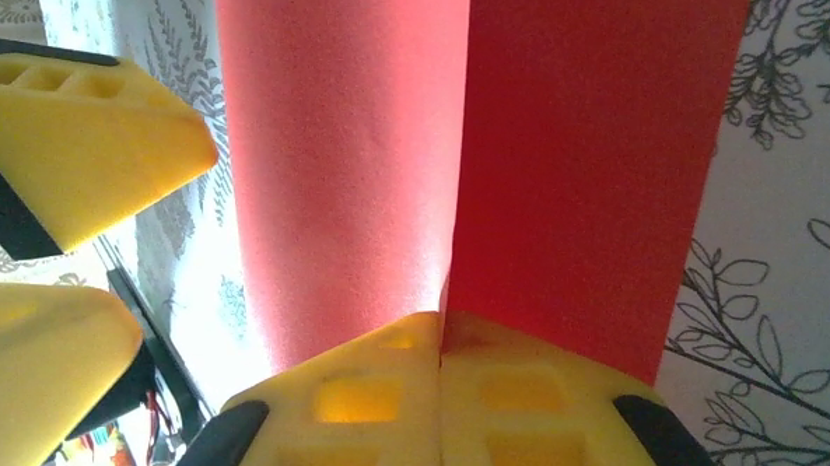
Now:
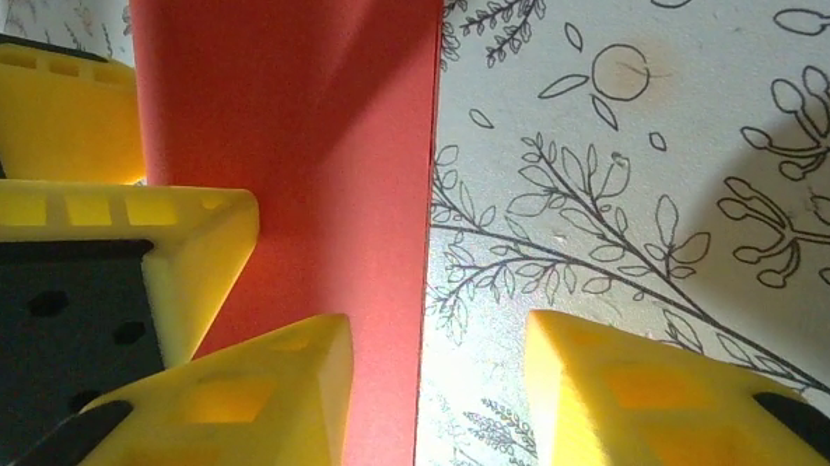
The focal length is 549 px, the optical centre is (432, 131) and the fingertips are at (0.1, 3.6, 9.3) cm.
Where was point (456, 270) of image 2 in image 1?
[725, 429]
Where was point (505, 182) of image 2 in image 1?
out of view
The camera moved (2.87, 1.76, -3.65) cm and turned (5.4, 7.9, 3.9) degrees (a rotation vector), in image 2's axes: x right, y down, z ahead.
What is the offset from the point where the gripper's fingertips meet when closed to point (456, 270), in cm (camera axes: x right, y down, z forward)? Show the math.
Same point in image 1: (725, 429)
Lens distortion: small
Without the rotation = (725, 429) rotated by (-5.4, -7.9, -3.9) degrees = (667, 459)
Shift in x = 667 - 456 = 211 px
Pixels from centre = 667 - 432 = 235 px
Depth = (focal length · move right - pixels from centre · move ahead) / shift = (549 · 2.87 - 235 · (-3.65)) / 211 = (1575.63 - (-857.75)) / 211 = 2433.38 / 211 = 11.5 cm
Right of the camera = (x - centre x) · depth / focal length = (456 - 432) · 11.5 / 549 = 0.5 cm
Down from the camera = (y - centre y) · depth / focal length = (270 - 131) · 11.5 / 549 = 2.9 cm
From the fingertips = (right, down, depth) - fingertips = (0.5, 2.9, 11.5) - (0.1, 3.6, 9.3) = (0.4, -0.7, 2.2) cm
Would the fingertips close on that exact spot? no
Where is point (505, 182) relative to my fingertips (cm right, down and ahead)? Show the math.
Same point in image 1: out of view, so can't triangulate
Depth by eye ≈ 10.1 cm
Right of the camera = (x - centre x) · depth / focal length = (505 - 432) · 10.1 / 549 = 1.3 cm
Down from the camera = (y - centre y) · depth / focal length = (182 - 131) · 10.1 / 549 = 0.9 cm
From the fingertips = (right, down, depth) - fingertips = (1.3, 0.9, 10.1) - (0.1, 3.6, 9.3) = (1.2, -2.7, 0.8) cm
Would the fingertips close on that exact spot? no
